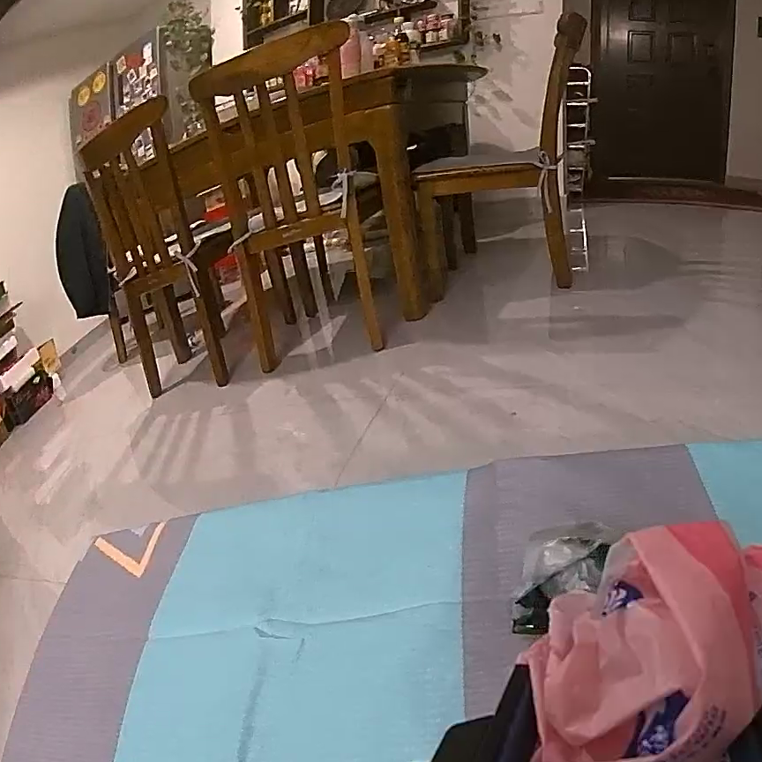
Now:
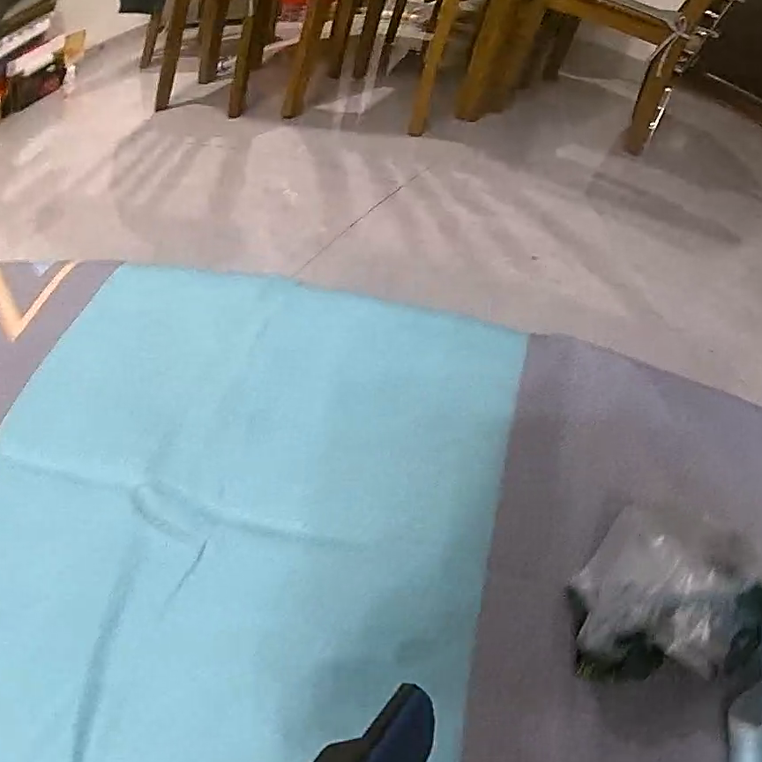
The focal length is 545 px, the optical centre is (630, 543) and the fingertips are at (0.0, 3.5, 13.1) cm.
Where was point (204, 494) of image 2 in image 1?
[300, 615]
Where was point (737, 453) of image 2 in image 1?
[631, 485]
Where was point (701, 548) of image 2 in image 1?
[560, 537]
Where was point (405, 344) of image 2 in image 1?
[397, 502]
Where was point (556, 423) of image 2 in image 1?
[492, 515]
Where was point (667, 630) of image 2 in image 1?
[562, 588]
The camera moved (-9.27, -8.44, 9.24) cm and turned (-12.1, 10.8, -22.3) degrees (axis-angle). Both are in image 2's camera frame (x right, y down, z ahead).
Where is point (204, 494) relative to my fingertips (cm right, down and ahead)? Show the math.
In image 1: (300, 615)
Lens distortion: noticeable, but triangulation still works here
With the camera's turn undone = (300, 615) rotated by (12.1, -10.8, 22.3) degrees = (153, 328)
Shift in y = 328 − 494 = -166 px
Pixels from centre = 328 − 543 = -215 px
Depth = (focal length × move down − pixels from centre × move ahead) ÷ shift = (545 × (-8.44) − (-215) × 9.24) ÷ (-166) = (-4599.8 − (-1986.6)) ÷ (-166) = -2613.2 ÷ (-166) = 15.7 cm
Right of the camera ≈ -16.0 cm
Down from the camera ≈ -1.8 cm
From the fingertips = (right, down, depth) − fingertips = (-16.0, -1.8, 15.7) − (0.0, 3.5, 13.1) = (-16.0, -5.3, 2.6) cm
Between the fingers? no
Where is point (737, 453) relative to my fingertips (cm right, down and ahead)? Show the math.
In image 1: (631, 485)
Lens distortion: small
With the camera's turn undone = (631, 485) rotated by (12.1, -10.8, 22.3) degrees = (574, 350)
Shift in x = 574 − 737 = -163 px
Pixels from centre = 574 − 630 = -56 px
Depth = (focal length × move right − pixels from centre × move ahead) ÷ shift = (545 × (-9.27) − (-56) × 9.24) ÷ (-163) = (-5052.15 − (-517.44)) ÷ (-163) = -4534.71 ÷ (-163) = 27.8 cm
Right of the camera ≈ 5.6 cm
Down from the camera ≈ -4.7 cm
From the fingertips = (right, down, depth) − fingertips = (5.6, -4.7, 27.8) − (0.0, 3.5, 13.1) = (5.6, -8.2, 14.7) cm
Between the fingers? no
